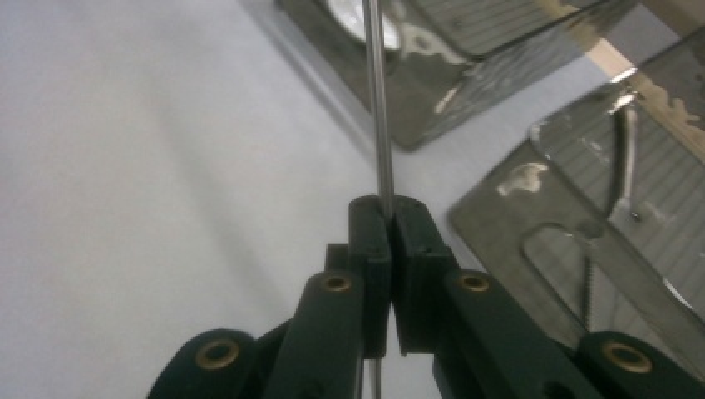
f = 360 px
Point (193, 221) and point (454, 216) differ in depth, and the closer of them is point (193, 221).
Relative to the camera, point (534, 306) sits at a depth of 18cm.
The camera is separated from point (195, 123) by 19cm.
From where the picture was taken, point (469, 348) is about 6cm away.
